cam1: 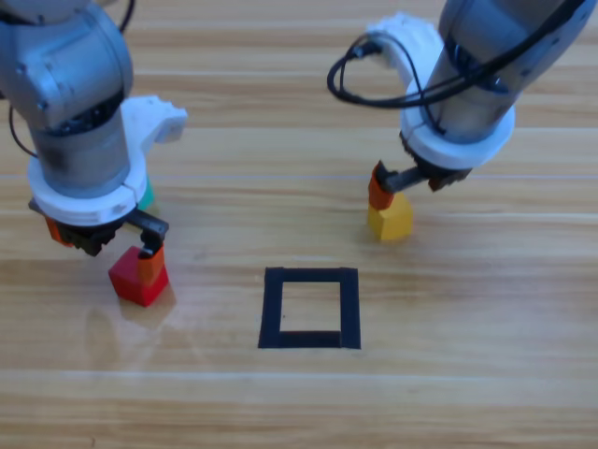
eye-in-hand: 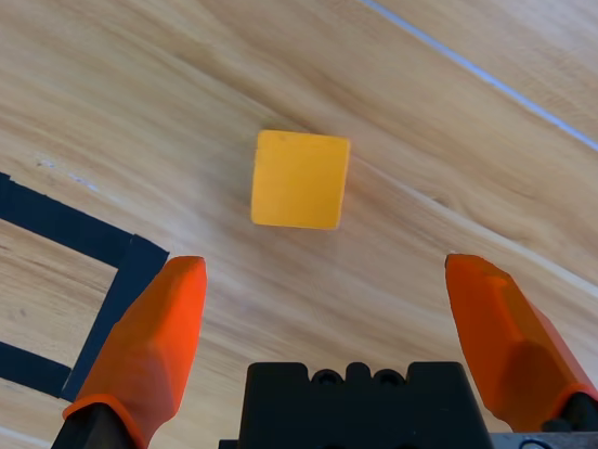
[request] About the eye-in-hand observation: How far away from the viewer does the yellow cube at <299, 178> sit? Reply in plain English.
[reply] The yellow cube at <299, 178> is at a depth of 178 millimetres.
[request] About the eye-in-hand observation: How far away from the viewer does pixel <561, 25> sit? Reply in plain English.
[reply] Pixel <561, 25> lies at roughly 215 millimetres from the camera.
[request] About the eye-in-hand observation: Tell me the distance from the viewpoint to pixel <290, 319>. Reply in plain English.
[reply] The depth of pixel <290, 319> is 232 millimetres.
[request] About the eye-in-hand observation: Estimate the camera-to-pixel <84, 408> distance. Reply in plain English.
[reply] From where the picture was taken, pixel <84, 408> is about 82 millimetres away.
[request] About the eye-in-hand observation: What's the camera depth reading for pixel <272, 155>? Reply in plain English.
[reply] Measured from the camera, pixel <272, 155> is 176 millimetres away.
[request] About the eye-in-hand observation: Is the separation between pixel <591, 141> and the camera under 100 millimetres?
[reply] nope
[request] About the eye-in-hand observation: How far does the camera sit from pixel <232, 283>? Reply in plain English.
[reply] The distance between the lens and pixel <232, 283> is 226 millimetres.
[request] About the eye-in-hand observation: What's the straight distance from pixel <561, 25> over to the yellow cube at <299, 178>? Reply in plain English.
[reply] In the real scene, pixel <561, 25> and the yellow cube at <299, 178> are separated by 160 millimetres, point to point.
